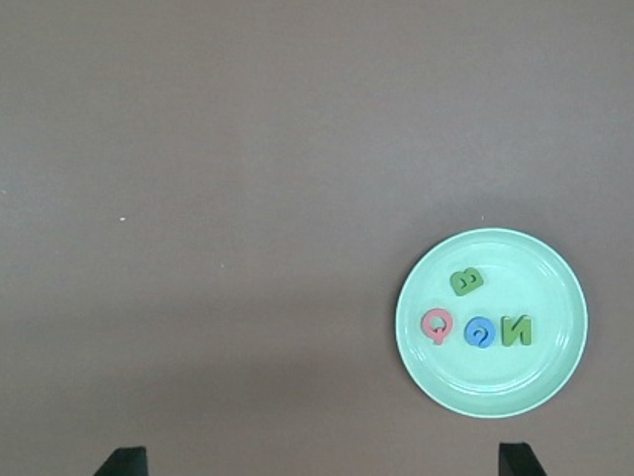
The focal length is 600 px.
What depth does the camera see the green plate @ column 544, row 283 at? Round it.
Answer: about 61 cm
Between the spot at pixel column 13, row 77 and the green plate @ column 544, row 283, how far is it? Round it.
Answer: about 61 cm
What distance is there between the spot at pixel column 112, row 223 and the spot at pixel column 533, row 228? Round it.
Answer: about 45 cm
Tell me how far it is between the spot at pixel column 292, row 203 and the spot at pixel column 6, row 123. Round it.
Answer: about 32 cm
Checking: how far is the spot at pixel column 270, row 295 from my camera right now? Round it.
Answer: about 65 cm
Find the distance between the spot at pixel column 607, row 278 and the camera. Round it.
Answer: about 61 cm
